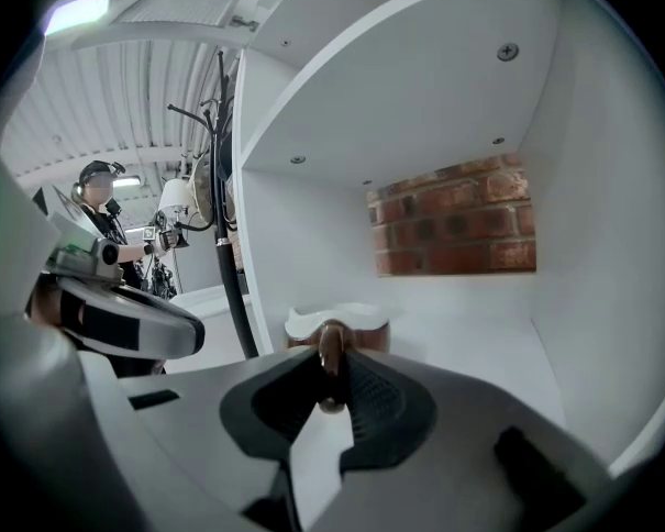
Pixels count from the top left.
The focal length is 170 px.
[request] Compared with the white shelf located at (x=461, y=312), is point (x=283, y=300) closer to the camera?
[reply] Yes
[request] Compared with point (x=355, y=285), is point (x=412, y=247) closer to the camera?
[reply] No
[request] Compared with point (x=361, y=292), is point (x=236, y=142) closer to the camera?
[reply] Yes
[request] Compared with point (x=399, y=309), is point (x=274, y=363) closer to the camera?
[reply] Yes
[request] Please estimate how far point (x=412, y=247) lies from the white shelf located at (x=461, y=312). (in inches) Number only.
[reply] 6.6
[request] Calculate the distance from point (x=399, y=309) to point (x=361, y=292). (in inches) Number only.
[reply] 3.5
